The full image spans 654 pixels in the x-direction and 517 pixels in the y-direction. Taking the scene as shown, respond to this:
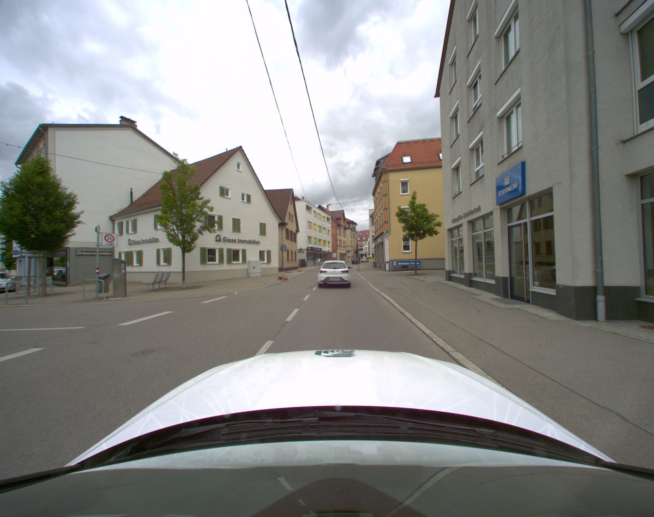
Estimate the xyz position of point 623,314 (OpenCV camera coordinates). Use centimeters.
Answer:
(611, 118, 513)

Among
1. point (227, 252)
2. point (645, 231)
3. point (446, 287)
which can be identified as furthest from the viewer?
point (227, 252)

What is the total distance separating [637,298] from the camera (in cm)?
501

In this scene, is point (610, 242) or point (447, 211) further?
point (447, 211)

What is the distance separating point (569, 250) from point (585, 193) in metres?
1.26

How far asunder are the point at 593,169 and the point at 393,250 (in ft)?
71.0

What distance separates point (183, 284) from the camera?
45.1 ft

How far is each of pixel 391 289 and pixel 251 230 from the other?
14458 millimetres

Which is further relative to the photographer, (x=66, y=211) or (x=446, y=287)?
(x=66, y=211)

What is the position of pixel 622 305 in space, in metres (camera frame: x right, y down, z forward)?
(6.09, 1.00, 5.13)

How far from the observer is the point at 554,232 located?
5704mm

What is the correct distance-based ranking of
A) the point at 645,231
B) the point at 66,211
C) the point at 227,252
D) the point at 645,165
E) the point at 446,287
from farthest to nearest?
the point at 227,252 > the point at 66,211 > the point at 446,287 > the point at 645,231 > the point at 645,165

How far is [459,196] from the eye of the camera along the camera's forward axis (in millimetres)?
11813

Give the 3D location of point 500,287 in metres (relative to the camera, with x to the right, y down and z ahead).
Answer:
(5.73, 1.01, 8.31)

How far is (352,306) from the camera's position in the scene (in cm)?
778

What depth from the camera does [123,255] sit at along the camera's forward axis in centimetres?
2029

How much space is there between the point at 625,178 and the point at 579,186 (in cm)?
85

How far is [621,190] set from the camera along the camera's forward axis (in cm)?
520

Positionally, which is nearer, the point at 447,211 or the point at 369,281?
the point at 447,211

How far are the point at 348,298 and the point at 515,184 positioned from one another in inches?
251

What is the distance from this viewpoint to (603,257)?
17.1 feet

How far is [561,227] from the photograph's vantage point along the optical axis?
5551 mm

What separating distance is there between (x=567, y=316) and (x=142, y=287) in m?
19.6
